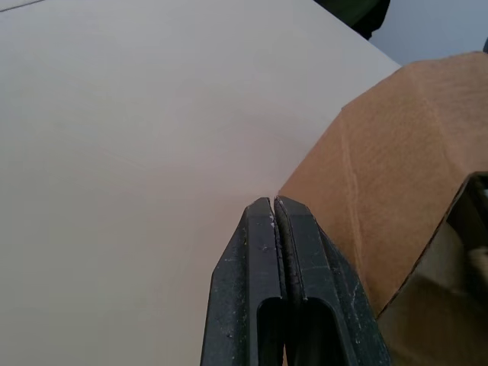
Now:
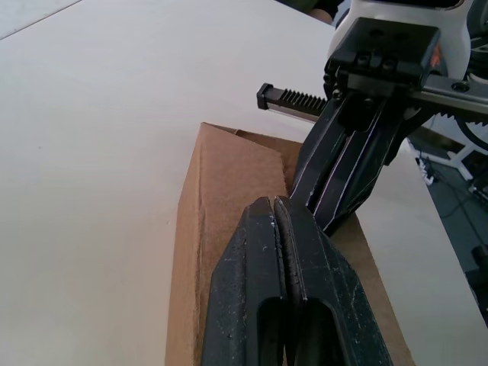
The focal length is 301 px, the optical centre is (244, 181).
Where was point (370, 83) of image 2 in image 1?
out of view
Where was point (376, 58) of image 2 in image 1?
out of view
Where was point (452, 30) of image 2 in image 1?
out of view
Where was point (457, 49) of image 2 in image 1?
out of view
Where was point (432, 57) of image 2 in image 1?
out of view
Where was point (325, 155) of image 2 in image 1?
moved
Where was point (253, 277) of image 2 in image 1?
on the gripper
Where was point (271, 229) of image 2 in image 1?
on the gripper
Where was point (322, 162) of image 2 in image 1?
moved
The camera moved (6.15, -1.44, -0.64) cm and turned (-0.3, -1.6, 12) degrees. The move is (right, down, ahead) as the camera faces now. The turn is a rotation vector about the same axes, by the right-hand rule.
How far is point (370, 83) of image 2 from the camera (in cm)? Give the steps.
Same point in image 1: out of view, so can't triangulate
Estimated depth ≈ 12.1 cm
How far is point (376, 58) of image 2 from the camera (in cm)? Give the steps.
Same point in image 1: out of view, so can't triangulate
Estimated depth ≈ 11.7 cm
